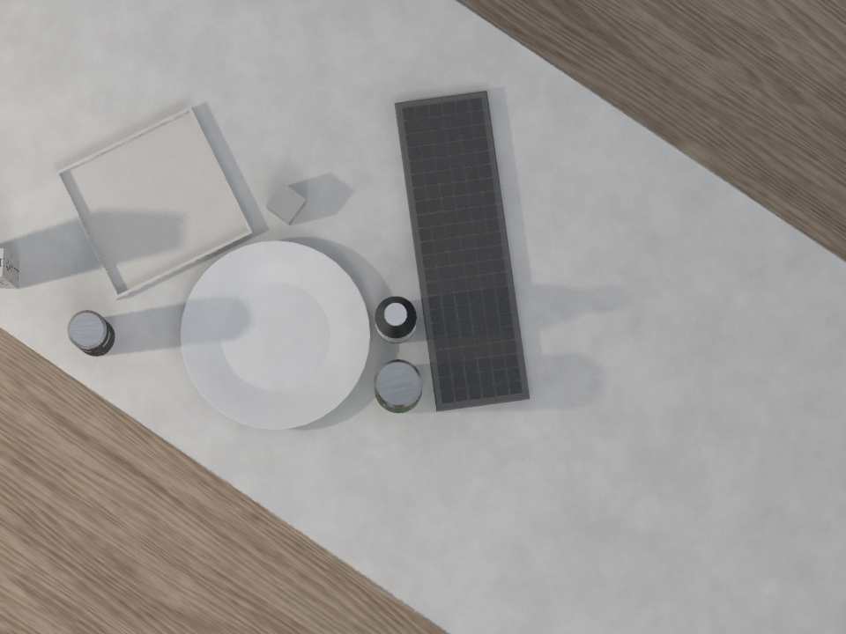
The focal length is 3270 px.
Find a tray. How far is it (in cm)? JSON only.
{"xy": [153, 202], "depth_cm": 454.8}
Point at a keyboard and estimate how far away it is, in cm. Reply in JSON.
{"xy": [462, 251], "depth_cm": 453.2}
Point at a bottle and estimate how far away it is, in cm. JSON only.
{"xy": [396, 320], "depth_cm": 439.4}
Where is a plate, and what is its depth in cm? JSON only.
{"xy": [275, 335], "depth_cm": 453.1}
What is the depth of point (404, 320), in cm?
439.5
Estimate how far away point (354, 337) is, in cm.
451.9
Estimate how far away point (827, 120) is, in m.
5.281
